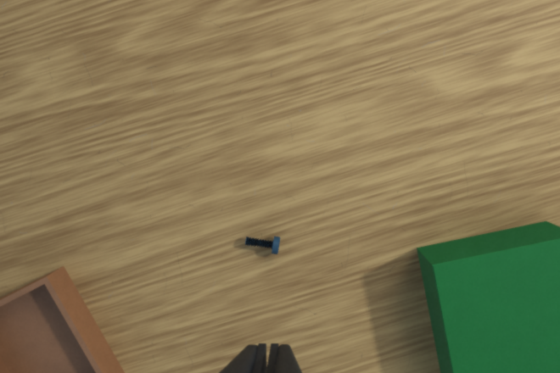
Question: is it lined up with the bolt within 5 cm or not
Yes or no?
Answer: no

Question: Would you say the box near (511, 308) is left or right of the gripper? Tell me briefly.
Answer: Going by the photo, right.

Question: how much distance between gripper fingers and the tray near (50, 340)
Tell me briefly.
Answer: 39.4 cm.

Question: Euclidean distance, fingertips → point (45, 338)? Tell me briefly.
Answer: Roughly 39.5 cm.

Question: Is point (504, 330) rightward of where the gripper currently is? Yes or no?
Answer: yes

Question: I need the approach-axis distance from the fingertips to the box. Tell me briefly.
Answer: Looks like 25.4 cm.

